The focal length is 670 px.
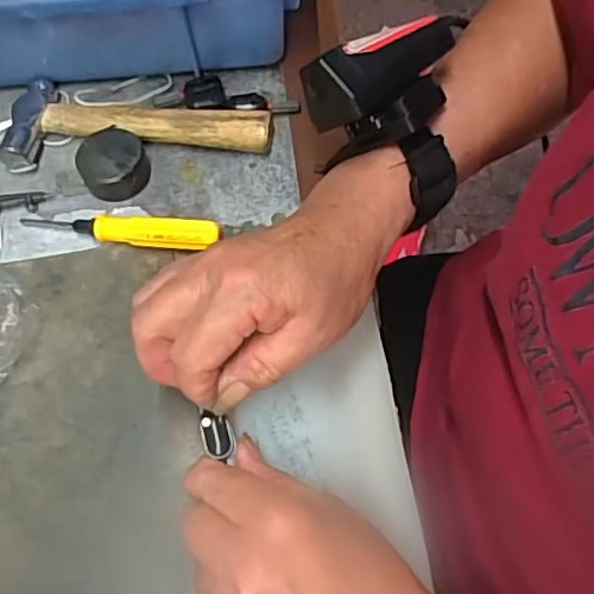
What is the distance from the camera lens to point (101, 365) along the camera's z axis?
345 millimetres

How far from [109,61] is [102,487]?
0.255 meters

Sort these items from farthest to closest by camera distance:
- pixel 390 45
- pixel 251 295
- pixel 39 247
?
pixel 39 247, pixel 390 45, pixel 251 295

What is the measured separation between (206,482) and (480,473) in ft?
0.433

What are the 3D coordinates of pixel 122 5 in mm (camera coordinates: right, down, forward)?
(-93, -156, 361)

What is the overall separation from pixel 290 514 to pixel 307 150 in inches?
9.05

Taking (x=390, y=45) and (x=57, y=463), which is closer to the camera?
(x=390, y=45)

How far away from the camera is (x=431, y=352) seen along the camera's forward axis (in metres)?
0.430

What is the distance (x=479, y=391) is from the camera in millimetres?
324

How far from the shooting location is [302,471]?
1.020 feet

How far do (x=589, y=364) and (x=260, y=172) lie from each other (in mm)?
228

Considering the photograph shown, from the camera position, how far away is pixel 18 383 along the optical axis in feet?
1.126

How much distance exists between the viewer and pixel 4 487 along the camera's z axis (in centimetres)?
31.9

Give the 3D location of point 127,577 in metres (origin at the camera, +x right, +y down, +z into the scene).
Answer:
(-0.076, 0.126, 0.299)

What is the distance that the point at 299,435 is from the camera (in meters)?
0.317

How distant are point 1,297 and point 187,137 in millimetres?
137

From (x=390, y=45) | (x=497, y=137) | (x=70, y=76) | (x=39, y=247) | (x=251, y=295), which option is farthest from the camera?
(x=70, y=76)

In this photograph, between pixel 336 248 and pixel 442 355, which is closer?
pixel 336 248

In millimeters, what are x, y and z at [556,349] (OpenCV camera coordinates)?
(93, 19, 241)

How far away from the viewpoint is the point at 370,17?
4.517 feet

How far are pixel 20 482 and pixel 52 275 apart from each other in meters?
0.112

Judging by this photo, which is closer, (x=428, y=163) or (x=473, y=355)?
(x=428, y=163)

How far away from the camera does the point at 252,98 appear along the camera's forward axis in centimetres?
41.0
